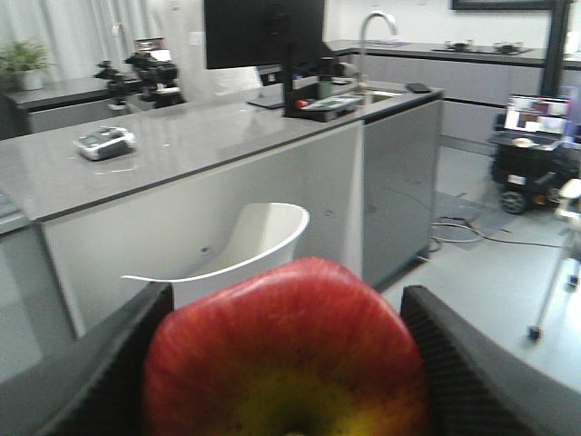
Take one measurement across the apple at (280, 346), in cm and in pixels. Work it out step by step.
Physical size ≈ 5.7 cm
Opposite edges: (150, 346), (415, 346)
Apparent size = 415 - 150 = 265 px
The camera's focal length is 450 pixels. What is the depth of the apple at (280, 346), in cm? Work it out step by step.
Depth = focal length × physical size / apparent size = 450 × 5.7 / 265 = 9.7 cm
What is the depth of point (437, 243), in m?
2.67
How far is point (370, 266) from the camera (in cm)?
209.3
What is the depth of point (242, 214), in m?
1.64
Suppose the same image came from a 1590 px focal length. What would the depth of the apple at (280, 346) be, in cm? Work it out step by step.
Depth = focal length × physical size / apparent size = 1590 × 5.7 / 265 = 34.2 cm
